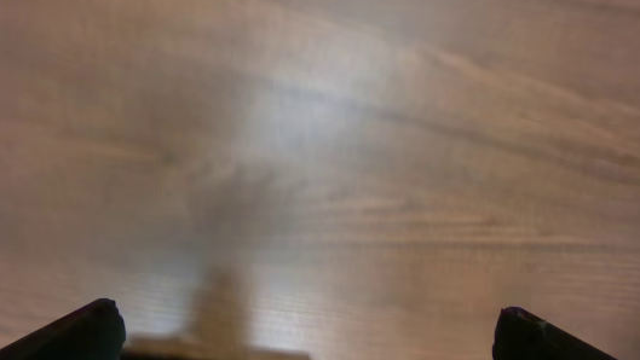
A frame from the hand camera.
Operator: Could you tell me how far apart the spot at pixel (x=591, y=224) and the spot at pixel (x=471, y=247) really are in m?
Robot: 0.159 m.
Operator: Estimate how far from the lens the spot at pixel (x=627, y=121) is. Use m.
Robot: 0.467 m.
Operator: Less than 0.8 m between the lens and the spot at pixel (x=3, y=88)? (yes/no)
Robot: Yes.
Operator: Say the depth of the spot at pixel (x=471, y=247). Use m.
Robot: 0.447 m.
